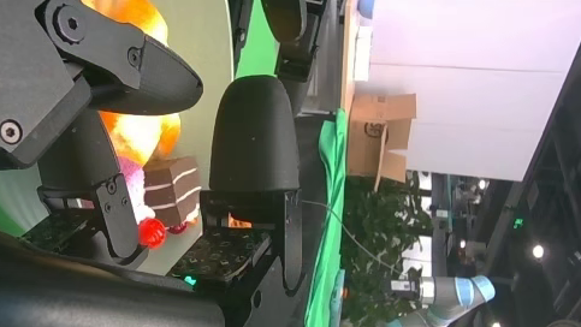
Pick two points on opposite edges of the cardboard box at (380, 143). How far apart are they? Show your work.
Actual span ≈ 51.7 cm
Endpoints: (378, 187), (383, 97)
Apparent span = sqrt((383 - 378)^2 + (187 - 97)^2) = 90 px
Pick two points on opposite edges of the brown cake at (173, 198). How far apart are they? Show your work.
Actual span ≈ 4.1 cm
Endpoints: (168, 160), (177, 224)
Apparent span = sqrt((177 - 168)^2 + (224 - 160)^2) = 65 px
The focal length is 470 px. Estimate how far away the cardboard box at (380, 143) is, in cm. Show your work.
Distance = focal length * actual span / apparent span = 470 * 51.7 / 90 = 270.0 cm
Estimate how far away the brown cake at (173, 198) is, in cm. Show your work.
Distance = focal length * actual span / apparent span = 470 * 4.1 / 65 = 29.6 cm
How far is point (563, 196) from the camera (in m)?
5.56
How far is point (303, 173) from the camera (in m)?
1.29
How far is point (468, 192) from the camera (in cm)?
566.2
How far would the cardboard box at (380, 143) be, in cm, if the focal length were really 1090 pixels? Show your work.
Distance = focal length * actual span / apparent span = 1090 * 51.7 / 90 = 626.1 cm
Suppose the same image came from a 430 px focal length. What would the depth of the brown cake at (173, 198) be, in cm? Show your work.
Distance = focal length * actual span / apparent span = 430 * 4.1 / 65 = 27.1 cm
